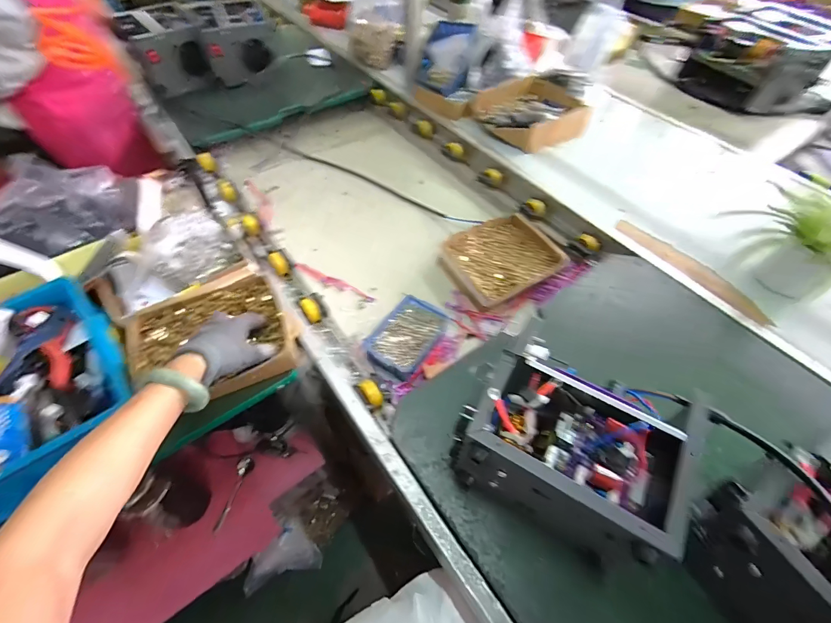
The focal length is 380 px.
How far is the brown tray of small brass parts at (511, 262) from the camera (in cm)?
80.8
